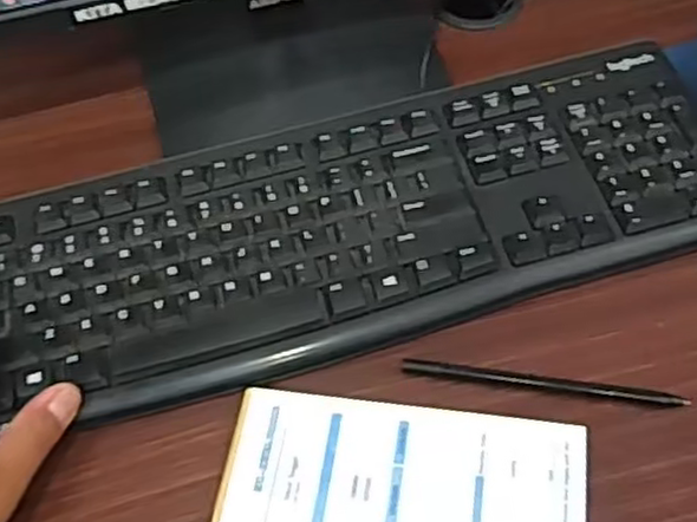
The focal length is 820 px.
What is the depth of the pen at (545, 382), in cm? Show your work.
Edge pixels: (400, 364), (690, 403)
True size across the view ≈ 14.6 cm
Size in pixels = √((690 − 400)² + (403 − 364)²) = 293 px
Depth = focal length × true size / size in pixels = 820 × 14.6 / 293 = 40.9 cm
